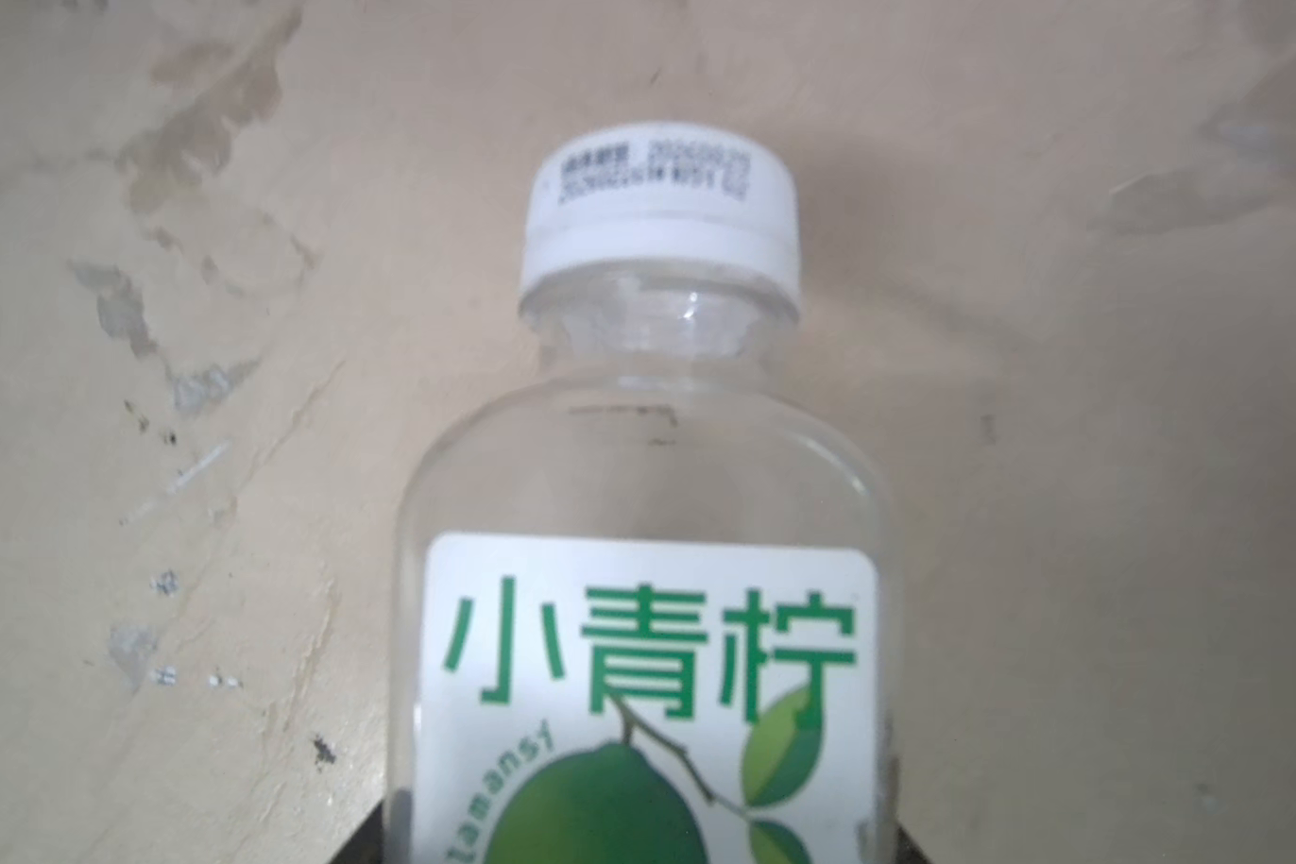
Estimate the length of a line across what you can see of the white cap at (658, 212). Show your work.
Real span ≈ 3.5 cm
Endpoints: (530, 206), (797, 219)
Span in the image = √((797 − 530)² + (219 − 206)²) = 267 px
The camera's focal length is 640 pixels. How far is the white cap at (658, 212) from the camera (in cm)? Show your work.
Distance from the camera = focal length × real span ÷ span in the image = 640 × 3.5 ÷ 267 = 8.4 cm
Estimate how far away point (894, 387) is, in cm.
14.9
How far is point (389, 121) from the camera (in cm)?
17.9
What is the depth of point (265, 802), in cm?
16.2
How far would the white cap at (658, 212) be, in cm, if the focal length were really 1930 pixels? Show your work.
Distance from the camera = focal length × real span ÷ span in the image = 1930 × 3.5 ÷ 267 = 25.3 cm
